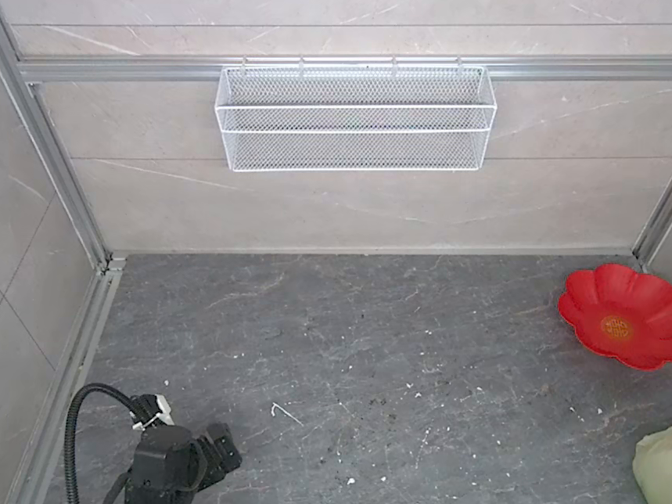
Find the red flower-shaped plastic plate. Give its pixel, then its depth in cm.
(634, 318), 112.4 cm
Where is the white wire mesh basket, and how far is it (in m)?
(443, 124), 0.898 m
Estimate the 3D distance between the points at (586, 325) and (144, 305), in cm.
87.1
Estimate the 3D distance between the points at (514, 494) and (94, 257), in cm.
96.4
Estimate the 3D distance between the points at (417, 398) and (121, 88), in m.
0.743
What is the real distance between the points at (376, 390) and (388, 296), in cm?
22.4
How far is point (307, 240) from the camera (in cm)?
124.0
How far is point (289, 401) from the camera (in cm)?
100.4
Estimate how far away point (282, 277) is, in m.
1.191
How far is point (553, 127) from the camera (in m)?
1.032
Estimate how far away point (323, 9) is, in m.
0.871
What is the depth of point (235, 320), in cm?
112.0
